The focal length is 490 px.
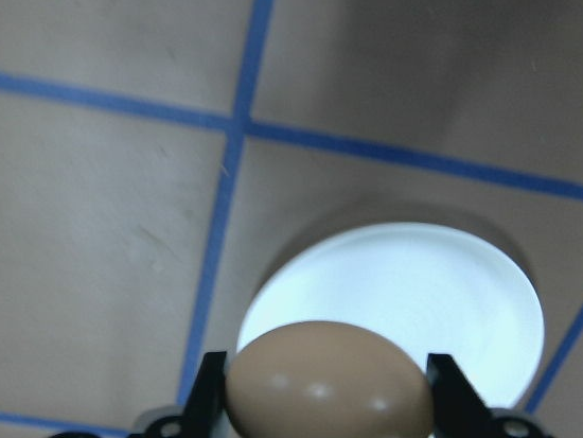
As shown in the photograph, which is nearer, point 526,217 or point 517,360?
point 526,217

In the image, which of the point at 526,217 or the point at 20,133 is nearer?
the point at 20,133

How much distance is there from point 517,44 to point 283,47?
0.383 feet

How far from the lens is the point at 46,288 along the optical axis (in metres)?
0.291

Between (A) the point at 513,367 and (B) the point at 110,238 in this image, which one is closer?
(B) the point at 110,238

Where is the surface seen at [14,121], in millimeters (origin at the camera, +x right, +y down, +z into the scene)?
(-144, -51, 251)

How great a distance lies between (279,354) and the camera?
0.127 m

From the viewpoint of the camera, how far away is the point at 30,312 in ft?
0.975

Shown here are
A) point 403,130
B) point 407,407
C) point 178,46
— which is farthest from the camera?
point 403,130

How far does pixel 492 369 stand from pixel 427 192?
5.16 inches

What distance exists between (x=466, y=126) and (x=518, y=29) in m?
0.052

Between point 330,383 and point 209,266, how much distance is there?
0.180 metres

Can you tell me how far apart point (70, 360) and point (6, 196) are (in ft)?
0.375

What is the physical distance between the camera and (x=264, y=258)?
0.289m

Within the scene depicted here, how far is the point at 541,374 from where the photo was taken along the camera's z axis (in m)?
0.335

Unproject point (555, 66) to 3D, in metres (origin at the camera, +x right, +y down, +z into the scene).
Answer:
(0.134, -0.078, 0.252)

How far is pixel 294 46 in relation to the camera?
0.242m

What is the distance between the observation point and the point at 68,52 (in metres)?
0.239

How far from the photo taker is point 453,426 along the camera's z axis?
126mm

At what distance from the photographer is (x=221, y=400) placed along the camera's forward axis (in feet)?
0.441

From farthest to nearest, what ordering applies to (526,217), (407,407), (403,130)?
(526,217), (403,130), (407,407)

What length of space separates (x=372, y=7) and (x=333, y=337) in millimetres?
173

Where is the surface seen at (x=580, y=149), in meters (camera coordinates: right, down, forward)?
(0.157, -0.038, 0.270)
